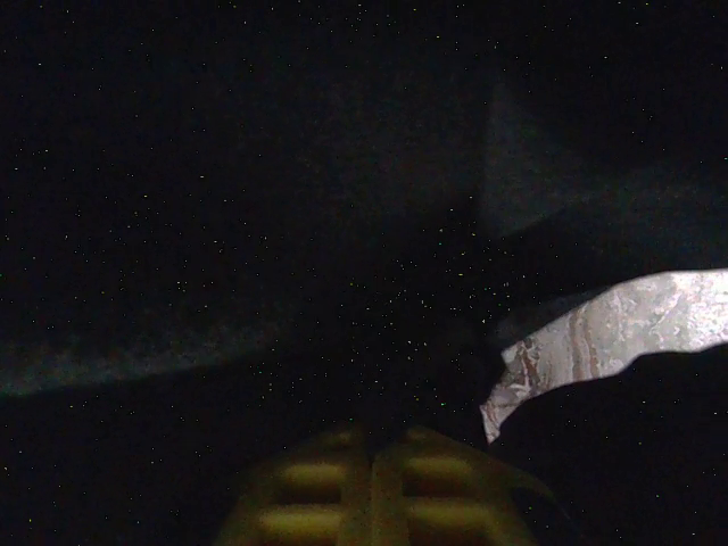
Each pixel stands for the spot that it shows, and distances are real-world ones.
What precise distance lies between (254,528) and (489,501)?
0.032m

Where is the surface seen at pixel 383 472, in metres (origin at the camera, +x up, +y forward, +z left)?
(-0.031, 0.069, -0.003)

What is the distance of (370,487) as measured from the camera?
65 millimetres

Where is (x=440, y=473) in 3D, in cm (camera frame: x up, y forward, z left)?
(-3.2, 7.2, -1.2)

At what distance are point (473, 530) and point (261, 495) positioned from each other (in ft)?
0.099

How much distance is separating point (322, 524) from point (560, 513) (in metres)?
0.031

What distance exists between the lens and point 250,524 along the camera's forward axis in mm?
58

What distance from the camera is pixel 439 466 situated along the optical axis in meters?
0.072

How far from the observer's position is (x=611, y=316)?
0.710 feet

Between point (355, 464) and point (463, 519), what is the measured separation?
0.064 feet

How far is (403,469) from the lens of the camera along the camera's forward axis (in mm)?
70

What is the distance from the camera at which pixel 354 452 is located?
7.6 cm

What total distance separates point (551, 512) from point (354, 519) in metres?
0.026

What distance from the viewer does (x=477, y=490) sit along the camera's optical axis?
0.064m

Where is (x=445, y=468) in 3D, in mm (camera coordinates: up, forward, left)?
(-31, 71, -13)

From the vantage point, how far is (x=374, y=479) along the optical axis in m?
0.067

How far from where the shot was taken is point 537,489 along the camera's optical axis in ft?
0.207
